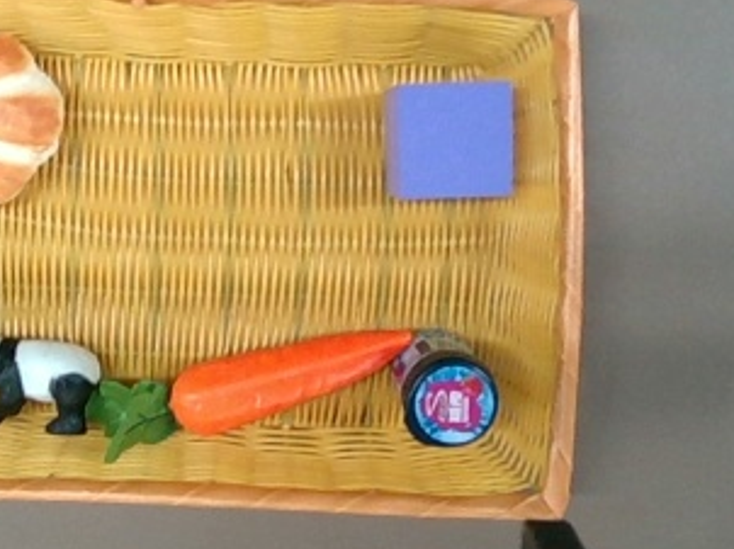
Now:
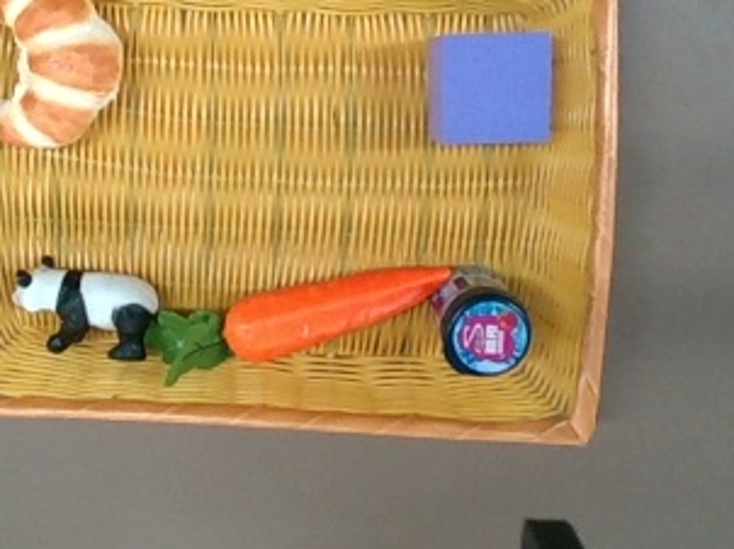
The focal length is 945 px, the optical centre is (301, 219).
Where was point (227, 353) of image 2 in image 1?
[174, 426]
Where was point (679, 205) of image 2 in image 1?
[649, 263]
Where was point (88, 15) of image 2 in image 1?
[26, 67]
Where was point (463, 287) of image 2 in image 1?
[425, 352]
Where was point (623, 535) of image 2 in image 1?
out of view
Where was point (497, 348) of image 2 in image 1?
[461, 416]
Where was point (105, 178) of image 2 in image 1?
[45, 239]
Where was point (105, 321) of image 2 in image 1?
[43, 393]
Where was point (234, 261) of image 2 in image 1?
[182, 326]
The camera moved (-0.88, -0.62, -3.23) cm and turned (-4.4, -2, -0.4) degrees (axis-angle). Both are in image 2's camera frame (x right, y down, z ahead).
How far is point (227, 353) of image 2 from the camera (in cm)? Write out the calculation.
Same point in image 1: (174, 426)
Lens distortion: small
Corrected for the turn = (174, 426) rotated by (4.4, 2, 0.4) degrees = (208, 350)
Disparity in x = 208 - 227 = -19 px
Pixels from centre = 208 - 301 = -93 px
Depth = (focal length * move right - pixels from centre * move ahead) / disparity = (945 * (-0.88) - (-93) * (-3.23)) / (-19) = (-831.6 - 300.39) / (-19) = -1131.99 / (-19) = 59.6 cm
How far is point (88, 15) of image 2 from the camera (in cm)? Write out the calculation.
Same point in image 1: (26, 67)
Lens distortion: small
Corrected for the turn = (26, 67) rotated by (4.4, 2, 0.4) degrees = (59, -9)
Disparity in x = 59 - 88 = -29 px
Pixels from centre = 59 - 301 = -242 px
Depth = (focal length * move right - pixels from centre * move ahead) / disparity = (945 * (-0.88) - (-242) * (-3.23)) / (-29) = (-831.6 - 781.66) / (-29) = -1613.26 / (-29) = 55.6 cm
